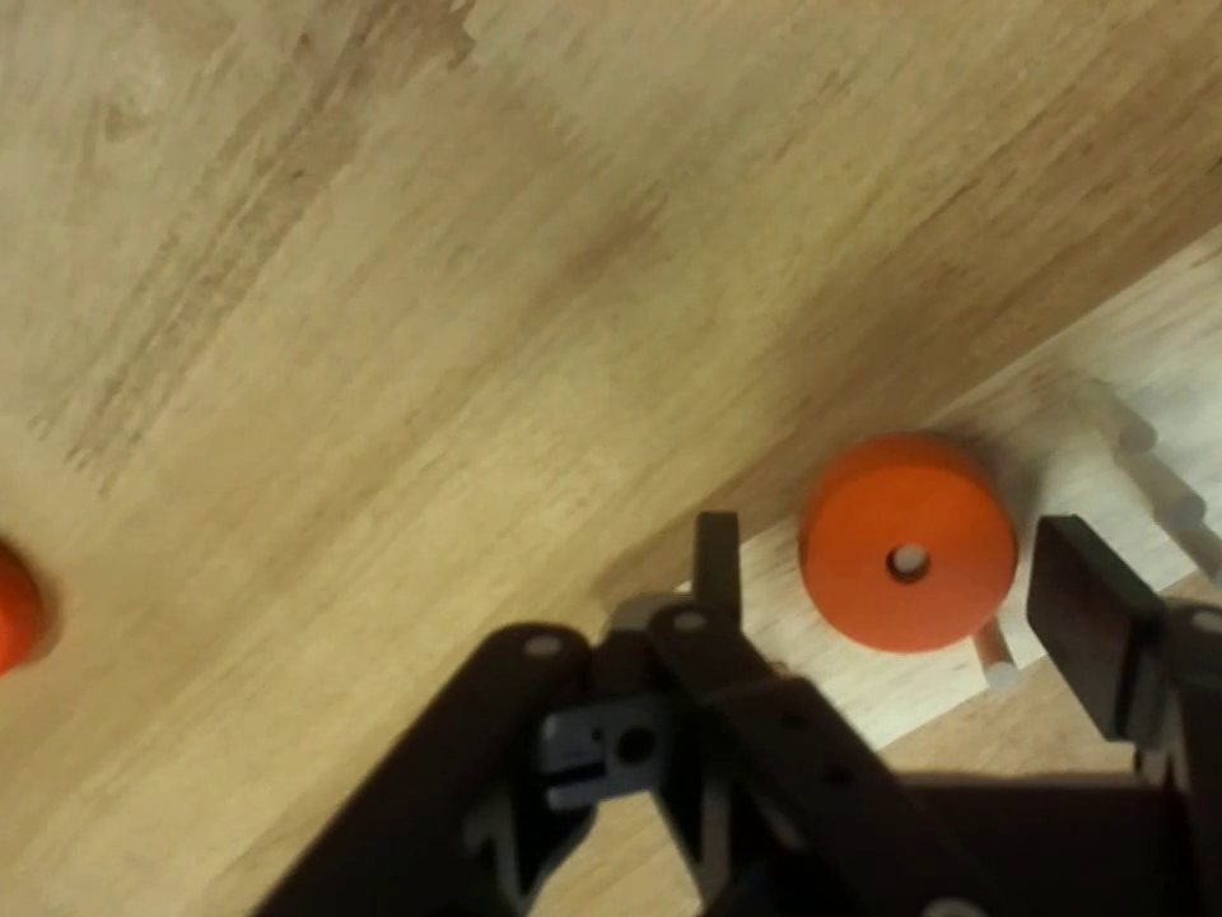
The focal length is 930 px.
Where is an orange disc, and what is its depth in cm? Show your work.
Pixel: (908, 545)
Edge pixels: (849, 451), (958, 641)
Apparent size = √((958 - 849)² + (641 - 451)²) = 219 px
Actual size ≈ 3.9 cm
Distance from the camera = focal length · actual size / apparent size = 930 · 3.9 / 219 = 16.6 cm
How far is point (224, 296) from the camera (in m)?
0.189
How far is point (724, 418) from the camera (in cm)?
18.7
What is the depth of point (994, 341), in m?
0.176
